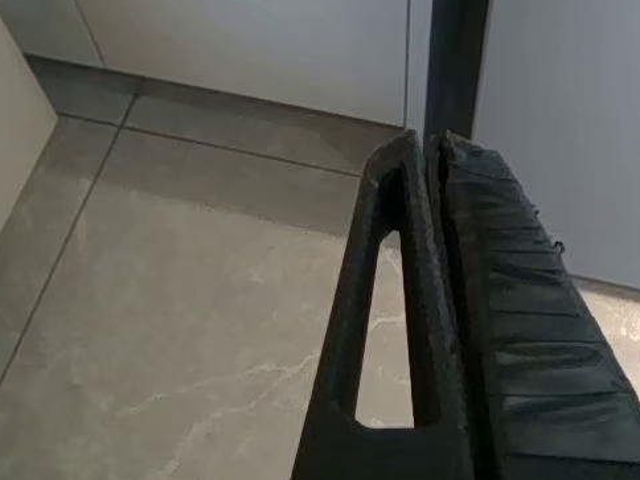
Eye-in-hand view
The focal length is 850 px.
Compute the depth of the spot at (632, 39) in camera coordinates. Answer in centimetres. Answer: 50.3 centimetres
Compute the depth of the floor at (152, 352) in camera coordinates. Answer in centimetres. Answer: 82.8 centimetres
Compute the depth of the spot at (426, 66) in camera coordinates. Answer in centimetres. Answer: 71.2 centimetres
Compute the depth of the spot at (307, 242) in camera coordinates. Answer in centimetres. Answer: 86.0 centimetres
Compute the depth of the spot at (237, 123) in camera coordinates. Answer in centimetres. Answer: 92.5 centimetres
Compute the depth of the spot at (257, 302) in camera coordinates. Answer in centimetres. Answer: 83.8 centimetres
